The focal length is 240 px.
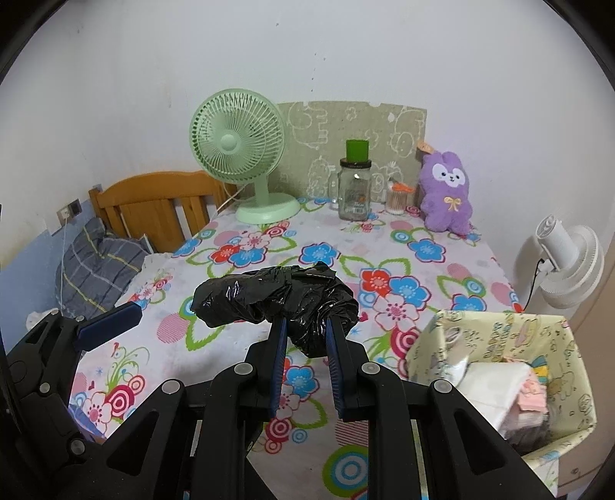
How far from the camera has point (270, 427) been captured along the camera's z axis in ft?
0.644

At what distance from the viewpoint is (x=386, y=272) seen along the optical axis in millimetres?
382

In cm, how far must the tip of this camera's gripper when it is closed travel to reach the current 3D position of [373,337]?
18.4

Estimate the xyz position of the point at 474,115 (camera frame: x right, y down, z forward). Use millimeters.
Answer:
(443, -389, 412)

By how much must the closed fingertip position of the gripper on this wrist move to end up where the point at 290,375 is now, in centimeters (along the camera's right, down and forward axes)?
(-1.9, 9.0, 11.7)

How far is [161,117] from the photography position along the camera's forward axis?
595 mm

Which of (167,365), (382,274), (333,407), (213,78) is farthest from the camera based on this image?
(213,78)

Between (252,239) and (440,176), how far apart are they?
1.501 feet

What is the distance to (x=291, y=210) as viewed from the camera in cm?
58.4

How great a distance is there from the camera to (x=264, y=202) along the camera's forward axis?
587mm

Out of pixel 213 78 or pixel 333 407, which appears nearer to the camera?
pixel 333 407

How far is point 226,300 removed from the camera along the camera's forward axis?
4.81 inches

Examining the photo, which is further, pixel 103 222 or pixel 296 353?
pixel 103 222

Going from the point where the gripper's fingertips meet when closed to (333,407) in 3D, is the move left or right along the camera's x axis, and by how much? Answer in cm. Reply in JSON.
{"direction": "right", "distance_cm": 2.8}

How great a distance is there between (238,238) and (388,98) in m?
0.507

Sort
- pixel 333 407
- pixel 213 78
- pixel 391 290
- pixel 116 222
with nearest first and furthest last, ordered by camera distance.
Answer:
pixel 333 407, pixel 391 290, pixel 213 78, pixel 116 222

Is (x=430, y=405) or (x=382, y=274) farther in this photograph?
(x=382, y=274)

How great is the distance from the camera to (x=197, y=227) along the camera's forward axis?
0.806 m

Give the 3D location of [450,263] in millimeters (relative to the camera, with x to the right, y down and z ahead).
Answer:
(276, -1, 391)

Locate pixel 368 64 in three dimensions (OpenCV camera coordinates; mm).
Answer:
(156, -496, 419)

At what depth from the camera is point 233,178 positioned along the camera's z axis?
47.8 cm

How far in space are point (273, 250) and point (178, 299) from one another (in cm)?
20.1

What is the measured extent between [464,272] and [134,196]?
115.0 centimetres

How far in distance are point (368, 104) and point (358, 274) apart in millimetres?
440

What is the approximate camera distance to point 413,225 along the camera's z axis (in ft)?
1.690

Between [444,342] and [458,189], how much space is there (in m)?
0.448

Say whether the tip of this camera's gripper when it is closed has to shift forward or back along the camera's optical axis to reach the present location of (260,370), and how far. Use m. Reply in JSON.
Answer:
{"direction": "back", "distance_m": 0.051}
